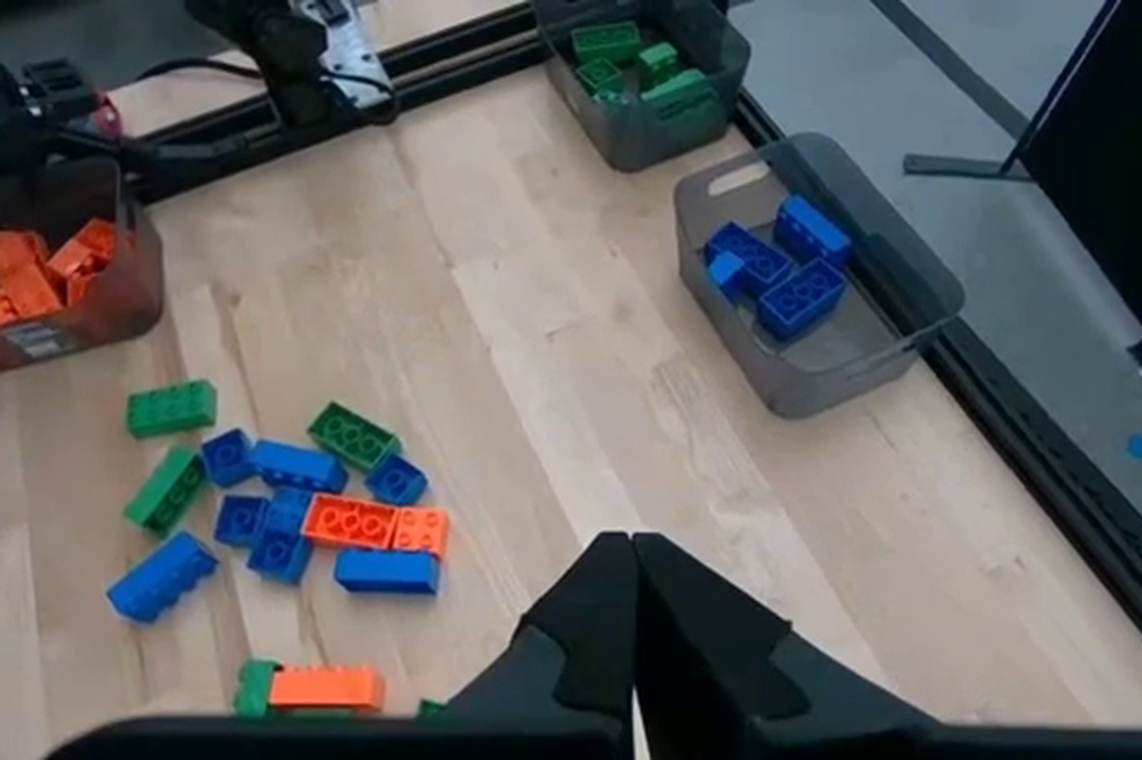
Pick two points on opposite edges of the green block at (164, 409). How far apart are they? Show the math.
True size ≈ 6.9 cm
Edges: (128, 416), (213, 401)
Apparent size = √((213 − 128)² + (416 − 401)²) = 86 px
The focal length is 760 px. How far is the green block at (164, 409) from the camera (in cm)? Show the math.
Distance = focal length × true size ÷ apparent size = 760 × 6.9 ÷ 86 = 61.0 cm
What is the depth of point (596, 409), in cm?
58.3
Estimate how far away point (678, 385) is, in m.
0.588
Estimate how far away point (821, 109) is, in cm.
187.6
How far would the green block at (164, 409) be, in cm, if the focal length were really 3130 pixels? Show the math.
Distance = focal length × true size ÷ apparent size = 3130 × 6.9 ÷ 86 = 251.1 cm
